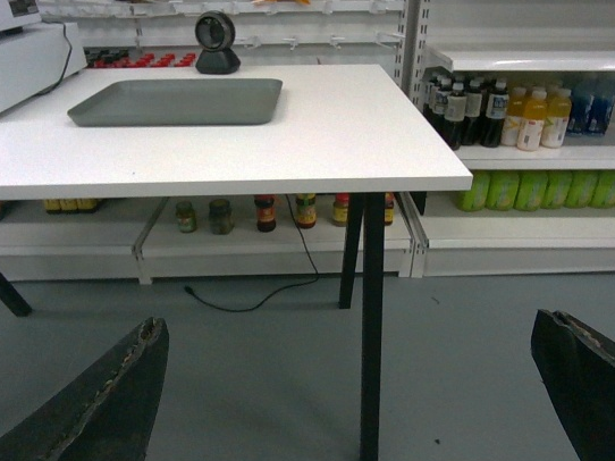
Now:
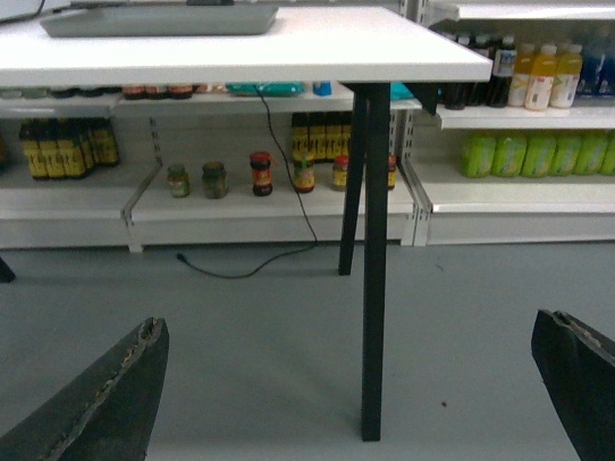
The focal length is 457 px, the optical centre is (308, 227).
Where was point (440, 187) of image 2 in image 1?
[437, 221]
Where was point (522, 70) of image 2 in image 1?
[514, 113]
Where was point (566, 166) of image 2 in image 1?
[558, 200]
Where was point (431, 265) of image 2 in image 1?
[427, 298]
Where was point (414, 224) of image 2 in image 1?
[411, 257]
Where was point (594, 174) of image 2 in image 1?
[584, 207]
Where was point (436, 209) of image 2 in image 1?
[432, 245]
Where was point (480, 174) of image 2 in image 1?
[475, 207]
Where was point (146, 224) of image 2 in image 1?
[156, 258]
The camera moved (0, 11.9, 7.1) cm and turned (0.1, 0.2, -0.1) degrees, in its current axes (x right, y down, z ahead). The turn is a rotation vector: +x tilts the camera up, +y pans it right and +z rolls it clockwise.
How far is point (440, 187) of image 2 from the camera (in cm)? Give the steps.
In image 1: (437, 221)
Lens distortion: small
Corrected for the turn = (437, 221) rotated by (-0.1, -0.2, 0.1) degrees = (435, 222)
Parallax in y = 222 - 187 = 35 px
Pixels from centre = 222 - 227 = -5 px
Depth = (focal length * move down - pixels from centre * move ahead) / parallax = (457 * 11.9 - (-5) * 7.1) / 35 = (5438.3 - (-35.5)) / 35 = 5473.8 / 35 = 156.4 cm
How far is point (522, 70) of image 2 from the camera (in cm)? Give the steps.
In image 1: (514, 113)
Lens distortion: small
Corrected for the turn = (514, 113) rotated by (-0.1, -0.2, 0.1) degrees = (512, 114)
Parallax in y = 114 - 70 = 44 px
Pixels from centre = 114 - 227 = -113 px
Depth = (focal length * move down - pixels from centre * move ahead) / parallax = (457 * 11.9 - (-113) * 7.1) / 44 = (5438.3 - (-802.3)) / 44 = 6240.6 / 44 = 141.8 cm
